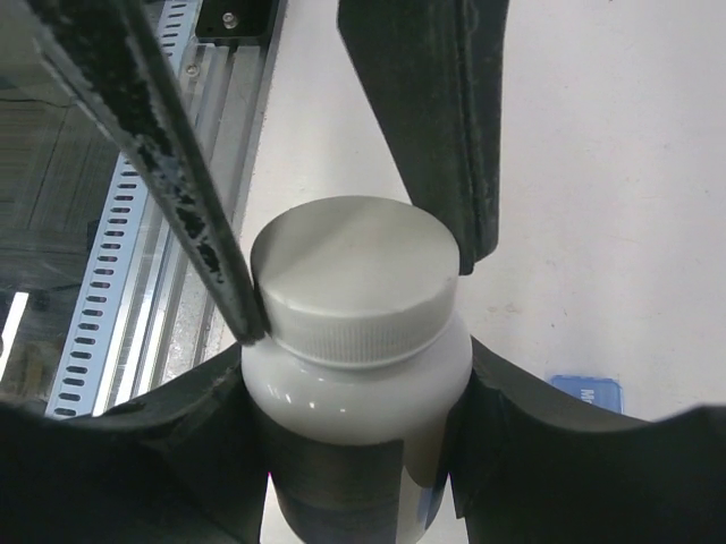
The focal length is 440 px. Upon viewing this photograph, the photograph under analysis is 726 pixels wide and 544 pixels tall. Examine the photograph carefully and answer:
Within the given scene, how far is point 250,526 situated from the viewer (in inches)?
4.01

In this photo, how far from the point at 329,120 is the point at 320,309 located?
0.314 m

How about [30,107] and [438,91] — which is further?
[30,107]

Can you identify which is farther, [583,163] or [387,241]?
[583,163]

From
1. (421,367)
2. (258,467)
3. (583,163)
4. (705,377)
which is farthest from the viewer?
(583,163)

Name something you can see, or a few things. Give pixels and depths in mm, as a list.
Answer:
- white plastic pill bottle [357,414]: 80 mm

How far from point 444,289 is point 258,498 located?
0.249 ft

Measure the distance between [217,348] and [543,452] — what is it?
0.292m

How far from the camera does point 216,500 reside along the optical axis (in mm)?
79

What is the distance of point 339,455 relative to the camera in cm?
8.5

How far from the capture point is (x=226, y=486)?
3.32 inches

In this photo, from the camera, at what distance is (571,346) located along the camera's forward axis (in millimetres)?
284

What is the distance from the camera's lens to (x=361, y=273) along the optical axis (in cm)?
7.6

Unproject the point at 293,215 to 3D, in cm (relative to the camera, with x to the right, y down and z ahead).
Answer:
(-1.5, -1.2, 9.0)

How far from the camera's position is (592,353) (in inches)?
11.06

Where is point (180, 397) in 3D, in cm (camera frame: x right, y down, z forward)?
(-3.6, 2.4, 8.5)

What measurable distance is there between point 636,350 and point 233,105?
14.12 inches

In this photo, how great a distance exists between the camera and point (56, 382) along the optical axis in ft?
1.084
